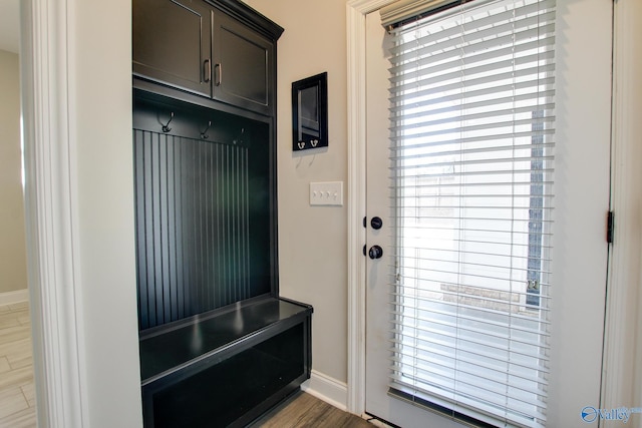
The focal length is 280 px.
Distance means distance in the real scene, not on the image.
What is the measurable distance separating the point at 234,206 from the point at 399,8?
4.38ft

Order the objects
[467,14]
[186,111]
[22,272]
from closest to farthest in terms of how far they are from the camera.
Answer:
[467,14]
[186,111]
[22,272]

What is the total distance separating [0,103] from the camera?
9.74 feet

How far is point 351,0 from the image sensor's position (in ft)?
4.50

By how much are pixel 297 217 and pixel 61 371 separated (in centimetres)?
118

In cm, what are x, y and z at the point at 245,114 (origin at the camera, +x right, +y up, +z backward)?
(-43, 57, -158)

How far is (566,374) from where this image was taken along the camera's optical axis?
0.98 meters

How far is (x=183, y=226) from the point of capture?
1506 mm

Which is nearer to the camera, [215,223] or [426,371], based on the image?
[426,371]

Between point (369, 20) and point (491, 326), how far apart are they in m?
1.49

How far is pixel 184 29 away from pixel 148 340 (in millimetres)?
1453

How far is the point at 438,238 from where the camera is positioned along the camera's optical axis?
1.21m

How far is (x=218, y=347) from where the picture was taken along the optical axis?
3.95ft

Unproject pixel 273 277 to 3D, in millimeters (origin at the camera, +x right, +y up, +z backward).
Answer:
(-314, -416, -1813)

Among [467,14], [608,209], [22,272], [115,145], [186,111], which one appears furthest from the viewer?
[22,272]

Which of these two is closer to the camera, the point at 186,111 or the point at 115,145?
the point at 115,145

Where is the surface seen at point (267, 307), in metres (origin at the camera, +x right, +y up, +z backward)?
(-0.33, -0.57, -1.67)

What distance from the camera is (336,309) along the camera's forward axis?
61.1 inches

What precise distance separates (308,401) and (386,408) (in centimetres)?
46

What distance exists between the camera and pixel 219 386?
1299 mm

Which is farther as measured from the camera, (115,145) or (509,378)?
(509,378)

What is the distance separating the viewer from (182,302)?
1477mm

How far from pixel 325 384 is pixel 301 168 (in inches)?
49.9
